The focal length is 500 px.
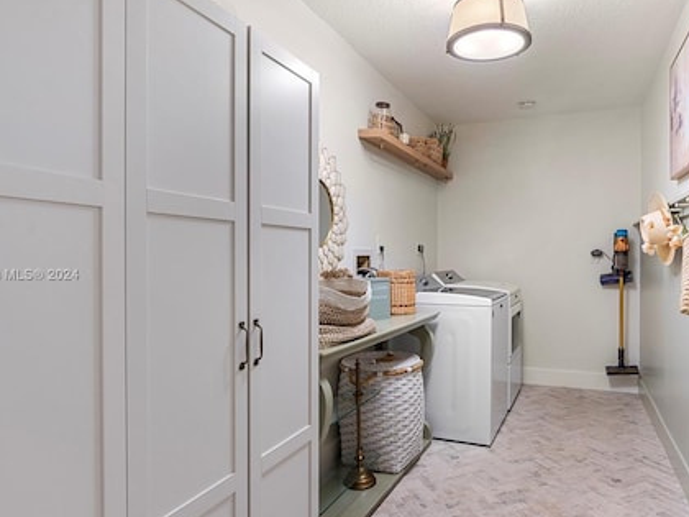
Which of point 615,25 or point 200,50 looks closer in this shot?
point 200,50

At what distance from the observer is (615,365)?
400 cm

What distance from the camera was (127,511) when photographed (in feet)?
3.50

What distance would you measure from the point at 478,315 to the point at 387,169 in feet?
4.01

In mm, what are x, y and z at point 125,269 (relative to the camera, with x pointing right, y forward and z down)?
(-444, 1076, 26)

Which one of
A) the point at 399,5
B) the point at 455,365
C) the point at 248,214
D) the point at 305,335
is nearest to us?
the point at 248,214

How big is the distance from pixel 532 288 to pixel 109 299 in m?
3.95

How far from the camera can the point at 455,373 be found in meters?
3.05

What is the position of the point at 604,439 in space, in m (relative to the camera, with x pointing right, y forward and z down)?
(1.63, 2.93, 1.13)

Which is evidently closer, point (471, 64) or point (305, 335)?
point (305, 335)

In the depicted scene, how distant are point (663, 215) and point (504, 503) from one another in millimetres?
1573

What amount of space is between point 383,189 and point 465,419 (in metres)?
1.61

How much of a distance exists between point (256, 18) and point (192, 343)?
156 centimetres

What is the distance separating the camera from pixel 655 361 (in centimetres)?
310

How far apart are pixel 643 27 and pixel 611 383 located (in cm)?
277

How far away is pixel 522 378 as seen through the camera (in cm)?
431

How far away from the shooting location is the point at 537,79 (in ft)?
11.1

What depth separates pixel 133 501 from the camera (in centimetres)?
108

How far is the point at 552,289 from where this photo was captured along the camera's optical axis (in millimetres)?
4259

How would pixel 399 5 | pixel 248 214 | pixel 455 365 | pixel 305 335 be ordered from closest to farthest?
pixel 248 214 → pixel 305 335 → pixel 399 5 → pixel 455 365

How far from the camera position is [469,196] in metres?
4.57

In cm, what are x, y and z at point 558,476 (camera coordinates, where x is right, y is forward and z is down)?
(112, 246, 114)

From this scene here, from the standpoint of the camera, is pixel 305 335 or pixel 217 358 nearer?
pixel 217 358
